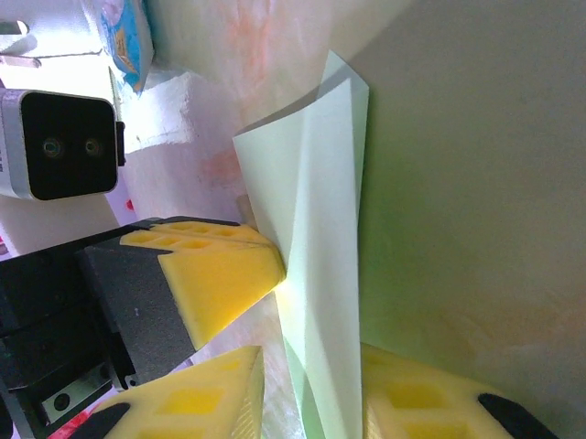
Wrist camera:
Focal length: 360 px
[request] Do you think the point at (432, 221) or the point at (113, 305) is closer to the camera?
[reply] Of the point at (432, 221) and the point at (113, 305), the lower depth value goes to the point at (432, 221).
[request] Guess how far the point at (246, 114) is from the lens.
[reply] The point at (246, 114) is at a depth of 12.9 centimetres.
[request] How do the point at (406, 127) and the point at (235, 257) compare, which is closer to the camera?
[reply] Between the point at (406, 127) and the point at (235, 257), the one that comes first in depth is the point at (406, 127).
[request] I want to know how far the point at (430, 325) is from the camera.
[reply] From the viewpoint of this photo, the point at (430, 325) is 8.3 centimetres away.
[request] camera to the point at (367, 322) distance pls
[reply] Along the camera's viewing axis, the point at (367, 322) is 10.5 centimetres out.
